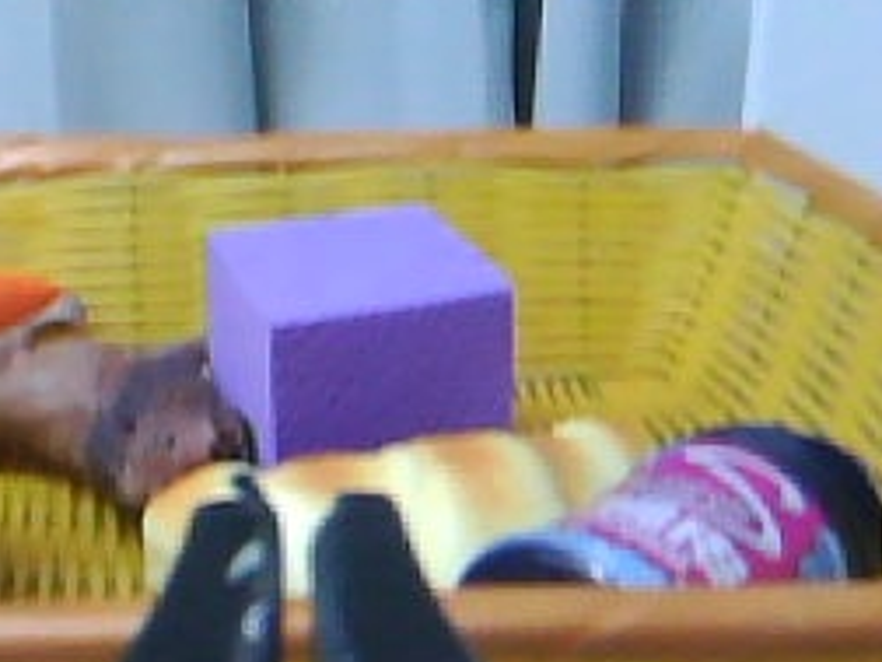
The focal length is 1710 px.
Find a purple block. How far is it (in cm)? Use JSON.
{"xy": [358, 323], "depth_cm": 38.3}
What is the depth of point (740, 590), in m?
0.238
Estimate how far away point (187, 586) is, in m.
0.097
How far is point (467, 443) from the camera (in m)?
0.352
